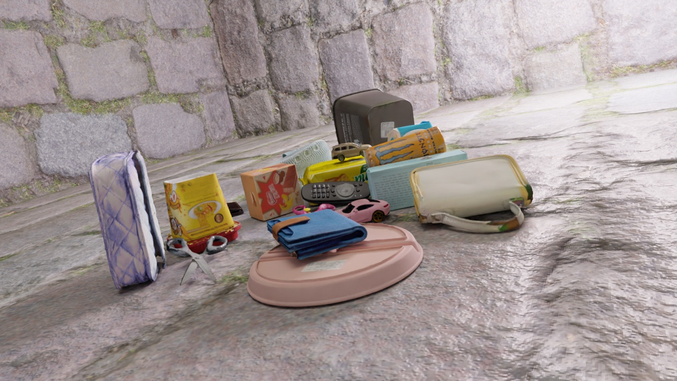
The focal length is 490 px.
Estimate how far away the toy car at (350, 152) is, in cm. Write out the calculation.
Opposite edges: (331, 157), (370, 145)
Actual size parallel to the image plane: about 8.8 cm
Size in the image = sqrt((370 - 331)^2 + (157 - 145)^2) = 41 px
Distance from the camera = focal length * actual size / size in the image = 490 * 8.8 / 41 = 105.2 cm
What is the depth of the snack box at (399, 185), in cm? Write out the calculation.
Opposite edges: (367, 179), (467, 158)
Actual size parallel to the image plane: about 17.8 cm
Size in the image = sqrt((467 - 367)^2 + (179 - 158)^2) = 102 px
Distance from the camera = focal length * actual size / size in the image = 490 * 17.8 / 102 = 85.5 cm
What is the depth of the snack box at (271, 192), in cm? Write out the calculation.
Opposite edges: (245, 198), (299, 184)
Actual size parallel to the image plane: about 11.3 cm
Size in the image = sqrt((299 - 245)^2 + (198 - 184)^2) = 56 px
Distance from the camera = focal length * actual size / size in the image = 490 * 11.3 / 56 = 98.9 cm
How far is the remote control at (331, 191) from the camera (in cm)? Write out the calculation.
Opposite edges: (301, 194), (370, 191)
Actual size parallel to the image plane: about 13.5 cm
Size in the image = sqrt((370 - 301)^2 + (194 - 191)^2) = 69 px
Distance from the camera = focal length * actual size / size in the image = 490 * 13.5 / 69 = 95.9 cm
